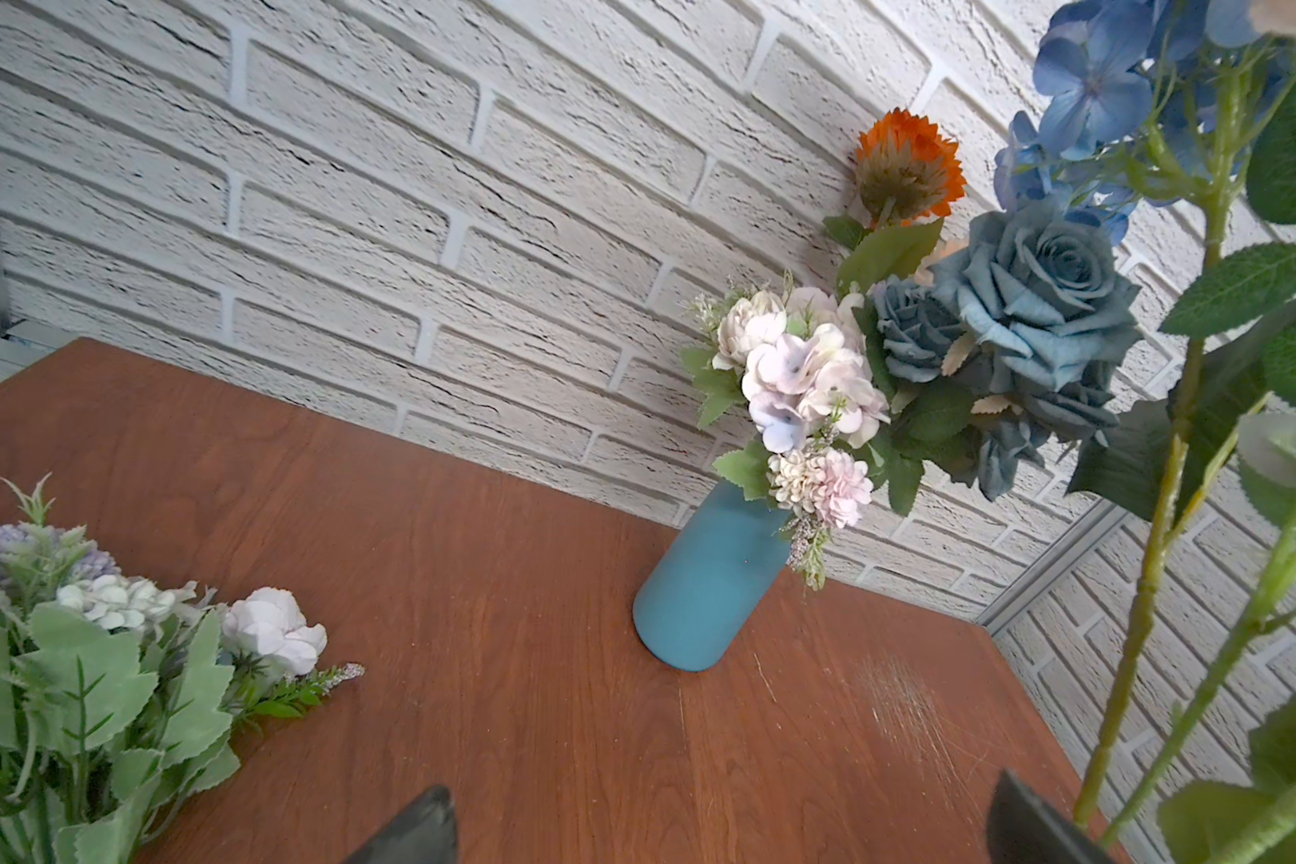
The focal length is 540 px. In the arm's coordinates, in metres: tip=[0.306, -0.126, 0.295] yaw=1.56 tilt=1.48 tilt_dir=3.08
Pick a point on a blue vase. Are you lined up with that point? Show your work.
Blue vase: pixel (707, 582)
Going straight down, the gripper lands: below the image
Offset right in the image ≈ 0.087 m
Offset up in the image ≈ 0.291 m
Image right, in the arm's axes = (cos(yaw), sin(yaw)) = (cos(1.56), sin(1.56)) = (0.011, 1.000)
Image up, in the arm's axes = (-sin(yaw), cos(yaw)) = (-1.000, 0.011)
Move = offset right × image right + offset up × image up = 0.087 × (0.011, 1.000) + 0.291 × (-1.000, 0.011) = (-0.290, 0.090) m
Target = tip + move = (0.306, -0.126) + (-0.290, 0.090) = (0.016, -0.036) m
Distance to move = √((-0.290)² + 0.090²) = 0.304 m
Lined up (within 0.02 m)? 0.304 ≥ 0.02, so no
